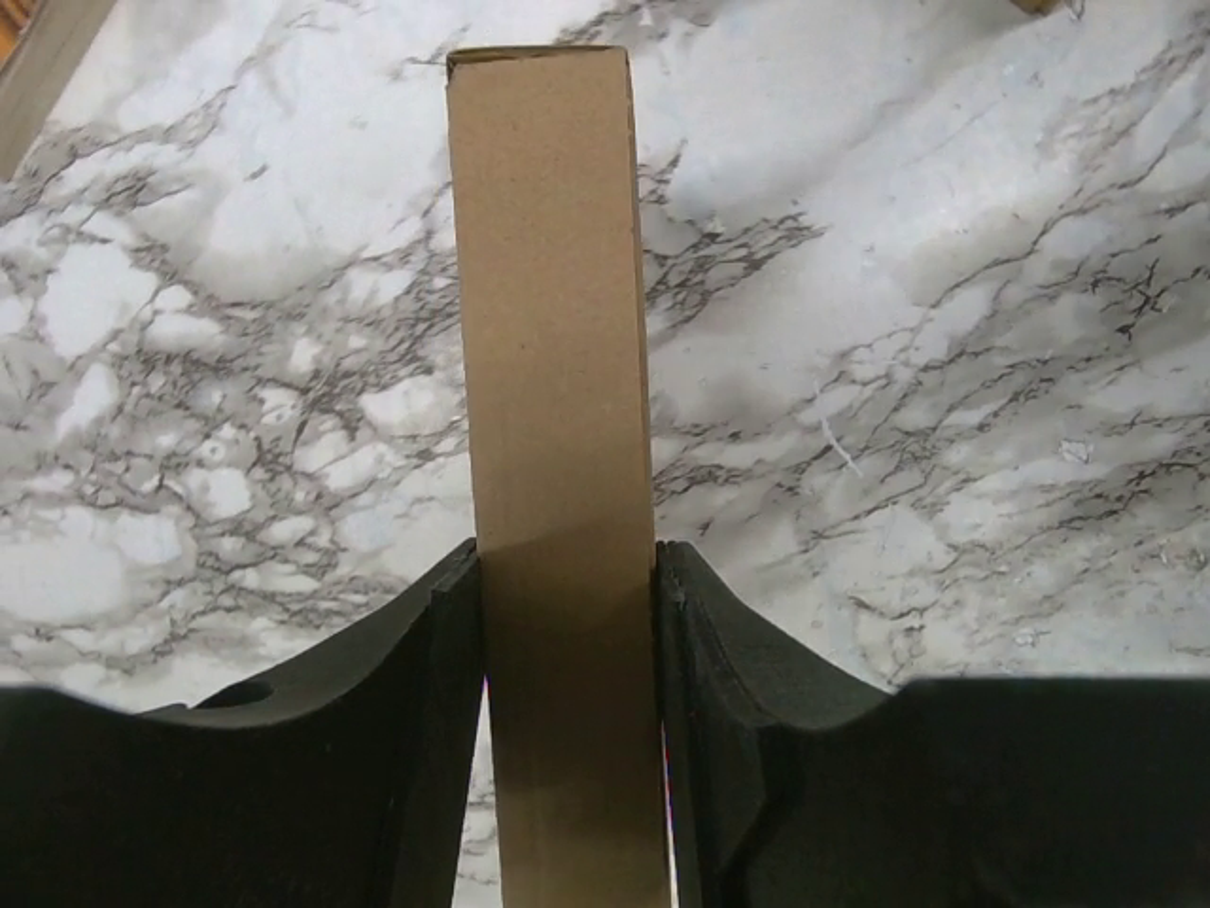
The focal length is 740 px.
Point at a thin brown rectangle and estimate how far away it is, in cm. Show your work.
Position in the image: (539, 114)
Opposite edges: (473, 484), (649, 474)
Apparent span = √((649 - 473)² + (484 - 474)²) = 176 px
True span ≈ 3.0 cm
Depth = focal length × true span / apparent span = 740 × 3.0 / 176 = 12.6 cm
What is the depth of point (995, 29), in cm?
24.0
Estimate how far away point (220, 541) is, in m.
0.311
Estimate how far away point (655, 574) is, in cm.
13.2
